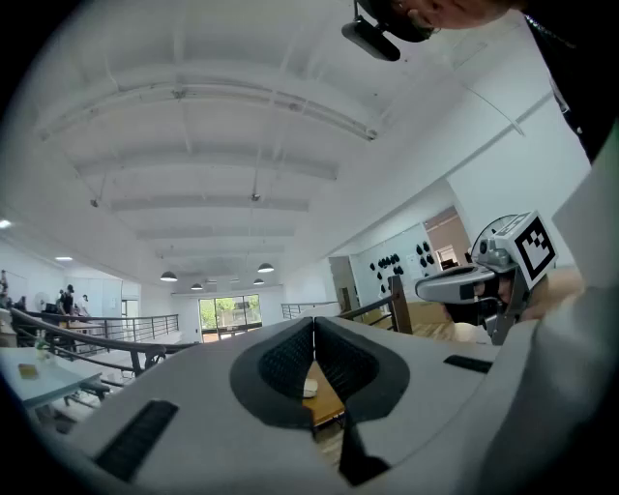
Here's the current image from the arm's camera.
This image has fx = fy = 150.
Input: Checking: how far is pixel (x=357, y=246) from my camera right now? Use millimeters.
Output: Roughly 4431 millimeters.
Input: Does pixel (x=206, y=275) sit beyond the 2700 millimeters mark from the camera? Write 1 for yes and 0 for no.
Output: 1
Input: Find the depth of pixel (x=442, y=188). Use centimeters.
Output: Roughly 160.2 centimeters.
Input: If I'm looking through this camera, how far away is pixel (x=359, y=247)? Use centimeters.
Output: Roughly 462.9 centimeters.
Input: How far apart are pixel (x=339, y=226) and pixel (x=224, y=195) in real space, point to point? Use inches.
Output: Roughly 109.0 inches.
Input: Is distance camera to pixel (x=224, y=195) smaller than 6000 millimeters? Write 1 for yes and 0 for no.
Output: 1
